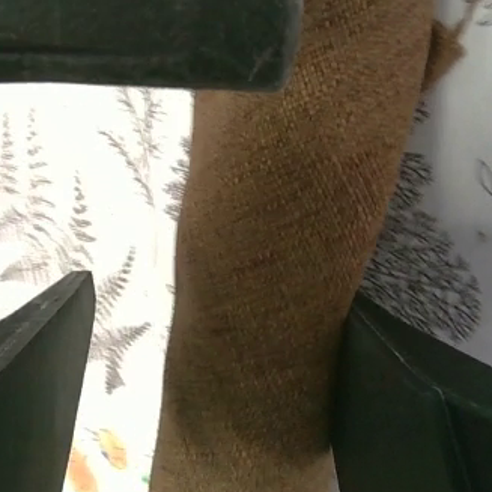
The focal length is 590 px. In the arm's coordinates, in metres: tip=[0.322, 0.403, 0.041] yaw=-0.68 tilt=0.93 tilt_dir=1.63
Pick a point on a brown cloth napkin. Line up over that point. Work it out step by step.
Brown cloth napkin: at (292, 167)
Going straight down, the gripper lands at: (259, 261)
Gap right in the picture ≈ 0.037 m
Gap up in the picture ≈ 0.036 m
Picture right, in the arm's axes = (cos(yaw), sin(yaw)) = (cos(-0.68), sin(-0.68)) = (0.778, -0.629)
Picture up, in the arm's axes = (-sin(yaw), cos(yaw)) = (0.629, 0.778)
Move = gap right × picture right + gap up × picture up = 0.037 × (0.778, -0.629) + 0.036 × (0.629, 0.778) = (0.051, 0.005) m
Target = tip + move = (0.322, 0.403) + (0.051, 0.005) = (0.373, 0.408) m
Distance to move = √(0.051² + 0.005²) = 0.051 m
Already lined up (within 0.02 m)? 0.051 ≥ 0.02, so no
